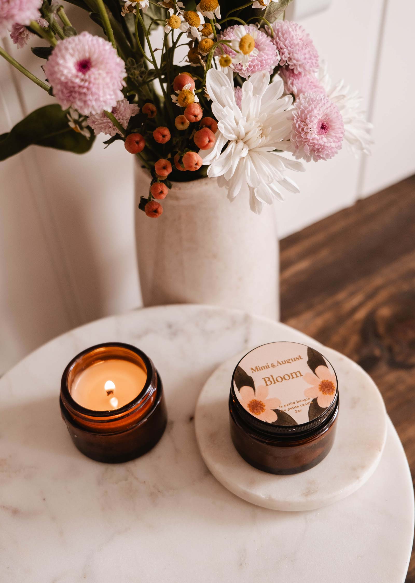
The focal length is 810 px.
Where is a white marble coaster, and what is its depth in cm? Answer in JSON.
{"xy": [317, 479], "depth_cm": 45.3}
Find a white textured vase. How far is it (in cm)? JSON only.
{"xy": [207, 249], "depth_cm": 52.4}
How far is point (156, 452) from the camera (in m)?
0.486
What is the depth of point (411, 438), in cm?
67.0
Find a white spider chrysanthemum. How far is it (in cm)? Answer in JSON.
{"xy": [250, 137], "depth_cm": 44.1}
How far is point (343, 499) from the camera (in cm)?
46.0
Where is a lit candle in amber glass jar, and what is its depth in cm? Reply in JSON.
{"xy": [112, 403], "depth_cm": 47.9}
